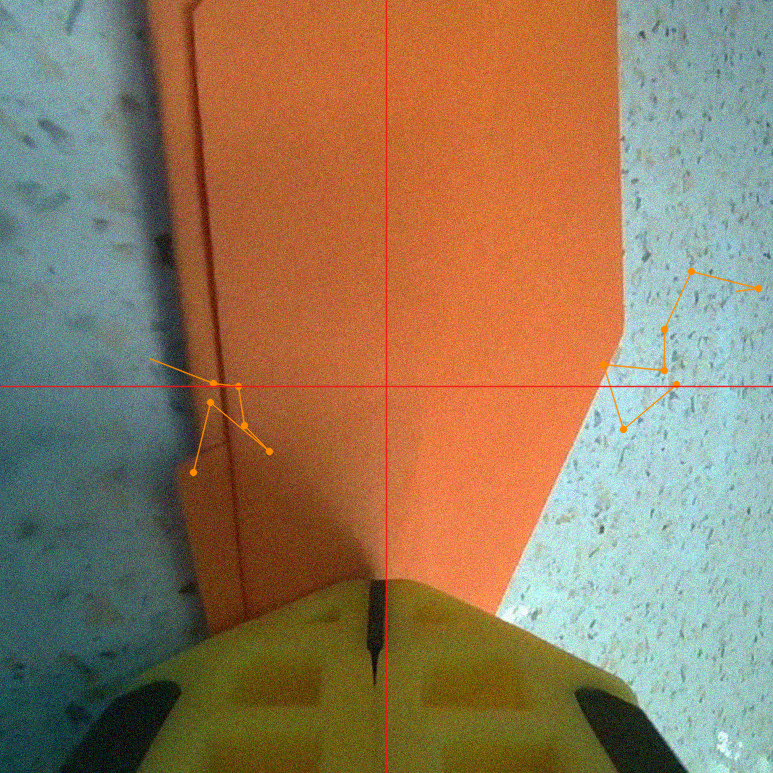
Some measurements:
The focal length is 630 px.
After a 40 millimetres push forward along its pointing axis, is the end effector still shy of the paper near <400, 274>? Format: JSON {"value": false}
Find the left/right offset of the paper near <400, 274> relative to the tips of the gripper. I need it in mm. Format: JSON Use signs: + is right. {"right_mm": 3}
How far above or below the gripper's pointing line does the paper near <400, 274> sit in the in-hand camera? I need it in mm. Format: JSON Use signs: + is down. {"down_mm": -46}
